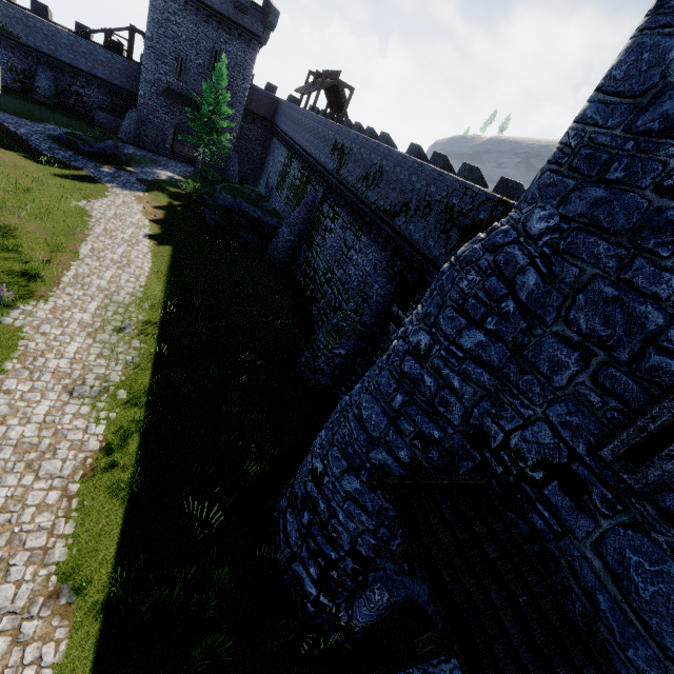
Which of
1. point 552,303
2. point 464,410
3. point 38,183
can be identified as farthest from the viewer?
point 38,183

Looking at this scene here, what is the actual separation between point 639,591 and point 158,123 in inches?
1859

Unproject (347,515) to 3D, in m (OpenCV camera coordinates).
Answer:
(0.23, 4.04, 7.62)

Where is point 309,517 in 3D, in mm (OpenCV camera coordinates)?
(-694, 4488, 8375)

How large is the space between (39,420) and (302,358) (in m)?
9.40

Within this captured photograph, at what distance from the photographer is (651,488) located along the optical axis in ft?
12.5

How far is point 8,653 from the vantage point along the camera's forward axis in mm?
5930

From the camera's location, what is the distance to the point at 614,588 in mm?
3973

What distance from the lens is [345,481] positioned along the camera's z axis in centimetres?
755

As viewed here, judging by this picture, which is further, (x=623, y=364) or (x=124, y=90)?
(x=124, y=90)

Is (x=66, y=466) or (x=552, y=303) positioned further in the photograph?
(x=66, y=466)

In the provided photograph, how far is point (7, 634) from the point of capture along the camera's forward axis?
609 cm

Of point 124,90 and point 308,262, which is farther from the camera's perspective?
point 124,90

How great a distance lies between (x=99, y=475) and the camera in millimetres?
8789

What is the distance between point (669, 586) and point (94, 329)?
16.0 metres

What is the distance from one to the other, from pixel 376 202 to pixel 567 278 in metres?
11.9

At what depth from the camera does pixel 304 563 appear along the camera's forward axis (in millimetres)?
8477

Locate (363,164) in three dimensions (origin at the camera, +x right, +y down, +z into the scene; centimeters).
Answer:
(139, -890, 1742)

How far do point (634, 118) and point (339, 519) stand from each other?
28.8 ft

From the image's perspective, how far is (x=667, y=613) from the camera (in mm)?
3568

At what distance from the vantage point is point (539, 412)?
5.07m

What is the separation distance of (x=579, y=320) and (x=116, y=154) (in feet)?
116

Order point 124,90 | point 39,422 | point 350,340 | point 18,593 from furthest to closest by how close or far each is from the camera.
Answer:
point 124,90
point 350,340
point 39,422
point 18,593
